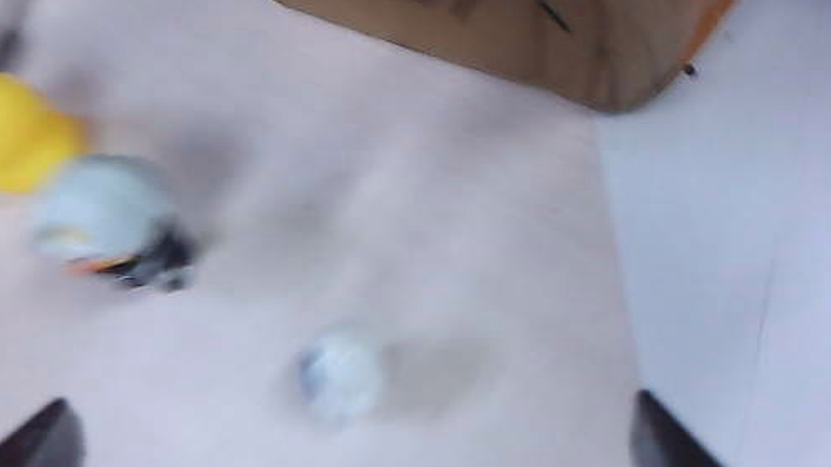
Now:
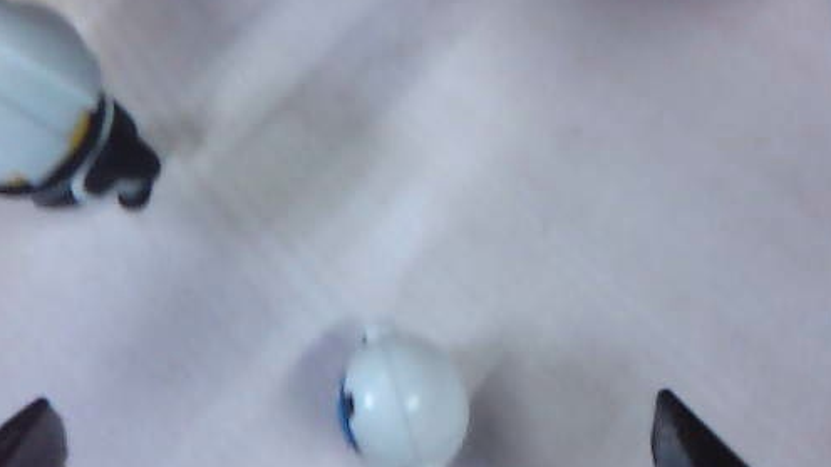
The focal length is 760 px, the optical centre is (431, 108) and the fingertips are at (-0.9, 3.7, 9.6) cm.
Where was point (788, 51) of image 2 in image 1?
[570, 156]
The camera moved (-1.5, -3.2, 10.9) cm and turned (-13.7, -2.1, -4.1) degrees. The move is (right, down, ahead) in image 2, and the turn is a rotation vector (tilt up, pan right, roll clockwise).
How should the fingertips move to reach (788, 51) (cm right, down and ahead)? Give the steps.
Same point in image 1: (570, 156)
Lens distortion: small
Corrected for the turn = (570, 156) rotated by (13.7, 2.1, 4.1) degrees = (604, -16)
Shift in x = 604 - 788 = -184 px
Pixels from centre = 604 - 431 = 173 px
Depth = (focal length × move right - pixels from centre × move ahead) / shift = (760 × (-1.5) - 173 × 10.9) / (-184) = (-1140 - 1885.7) / (-184) = -3025.7 / (-184) = 16.4 cm
Right of the camera = (x - centre x) × depth / focal length = (788 - 431) × 16.4 / 760 = 7.7 cm
Down from the camera = (y - centre y) × depth / focal length = (51 - 108) × 16.4 / 760 = -1.2 cm
From the fingertips = (right, down, depth) - fingertips = (7.7, -1.2, 16.4) - (-0.9, 3.7, 9.6) = (8.6, -4.9, 6.8) cm
Would closing now pinch that exact spot? no
